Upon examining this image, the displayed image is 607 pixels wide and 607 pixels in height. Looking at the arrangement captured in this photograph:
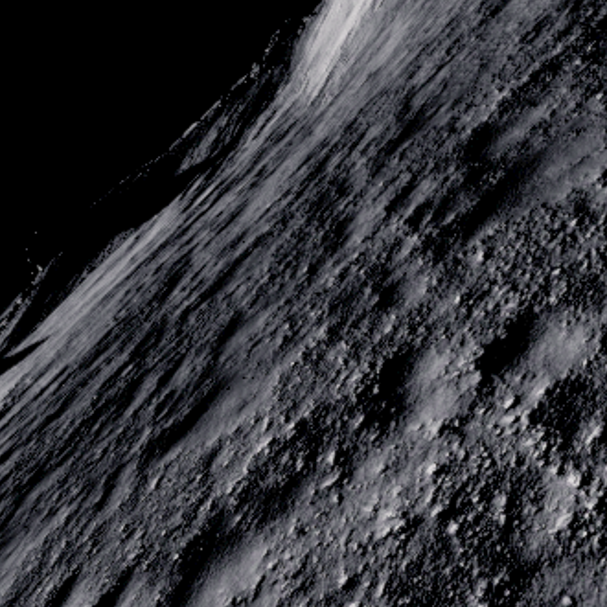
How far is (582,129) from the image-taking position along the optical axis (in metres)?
6.04

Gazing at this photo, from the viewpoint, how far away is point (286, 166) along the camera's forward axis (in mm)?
15066

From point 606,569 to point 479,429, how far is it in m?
1.33

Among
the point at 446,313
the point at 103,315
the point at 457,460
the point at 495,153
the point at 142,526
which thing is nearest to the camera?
the point at 457,460

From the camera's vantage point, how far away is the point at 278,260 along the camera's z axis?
948cm

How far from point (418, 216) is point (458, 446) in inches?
156

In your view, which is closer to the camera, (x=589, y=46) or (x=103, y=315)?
(x=589, y=46)

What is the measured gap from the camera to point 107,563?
560cm

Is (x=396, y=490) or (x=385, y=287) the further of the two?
(x=385, y=287)

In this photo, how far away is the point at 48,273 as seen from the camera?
145 feet

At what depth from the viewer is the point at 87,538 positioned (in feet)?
21.0

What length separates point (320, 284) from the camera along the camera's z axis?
754cm

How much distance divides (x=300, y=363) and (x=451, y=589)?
3.57 m

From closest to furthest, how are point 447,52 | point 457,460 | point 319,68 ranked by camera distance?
point 457,460
point 447,52
point 319,68

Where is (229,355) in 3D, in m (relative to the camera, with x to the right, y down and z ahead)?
(-0.96, 0.73, 7.77)

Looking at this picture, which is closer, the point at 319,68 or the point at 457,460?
the point at 457,460

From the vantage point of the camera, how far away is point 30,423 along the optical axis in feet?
41.0

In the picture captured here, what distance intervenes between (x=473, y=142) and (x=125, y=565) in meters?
6.34

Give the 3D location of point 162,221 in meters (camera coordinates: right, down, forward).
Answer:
(-6.68, -3.64, 30.01)

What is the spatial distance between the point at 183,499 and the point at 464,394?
3078 mm

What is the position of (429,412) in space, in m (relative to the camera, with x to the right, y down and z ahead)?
(0.91, 0.80, 4.13)

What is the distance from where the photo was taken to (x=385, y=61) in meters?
15.6

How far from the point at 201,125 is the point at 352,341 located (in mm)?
38821
